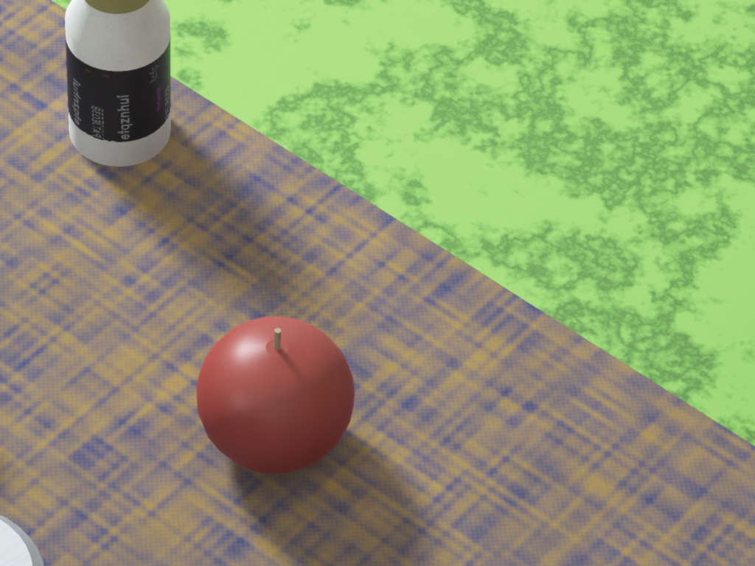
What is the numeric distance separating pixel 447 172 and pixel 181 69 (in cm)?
24.2

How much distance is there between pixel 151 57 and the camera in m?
1.290

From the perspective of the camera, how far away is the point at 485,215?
8.083 feet

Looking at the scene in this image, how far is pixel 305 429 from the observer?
118.9 centimetres

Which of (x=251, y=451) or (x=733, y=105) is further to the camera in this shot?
(x=733, y=105)

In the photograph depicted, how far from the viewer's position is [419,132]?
2521 mm

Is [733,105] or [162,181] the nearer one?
[162,181]

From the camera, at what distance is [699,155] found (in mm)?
2519

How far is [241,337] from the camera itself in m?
1.200

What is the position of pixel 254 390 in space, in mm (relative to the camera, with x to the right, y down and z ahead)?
(-47, 41, 1185)

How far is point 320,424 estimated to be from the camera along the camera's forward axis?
119.2 centimetres

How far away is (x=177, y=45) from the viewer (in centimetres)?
257.4

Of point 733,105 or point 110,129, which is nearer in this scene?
point 110,129

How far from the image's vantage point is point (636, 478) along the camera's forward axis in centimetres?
123.2

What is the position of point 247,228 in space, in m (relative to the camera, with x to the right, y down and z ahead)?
(-0.055, -0.023, 1.310)

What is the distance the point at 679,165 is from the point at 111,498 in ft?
4.445

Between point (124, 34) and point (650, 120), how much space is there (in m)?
1.306

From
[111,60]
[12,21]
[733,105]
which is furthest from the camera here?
[733,105]

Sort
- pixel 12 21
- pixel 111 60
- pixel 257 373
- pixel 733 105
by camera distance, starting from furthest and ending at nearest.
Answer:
pixel 733 105
pixel 12 21
pixel 111 60
pixel 257 373

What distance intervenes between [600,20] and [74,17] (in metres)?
1.374

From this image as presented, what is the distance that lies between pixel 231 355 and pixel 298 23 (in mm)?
1424

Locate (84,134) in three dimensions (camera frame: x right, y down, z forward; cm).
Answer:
(-12.4, -6.3, 132.3)

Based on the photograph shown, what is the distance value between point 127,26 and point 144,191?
0.080m
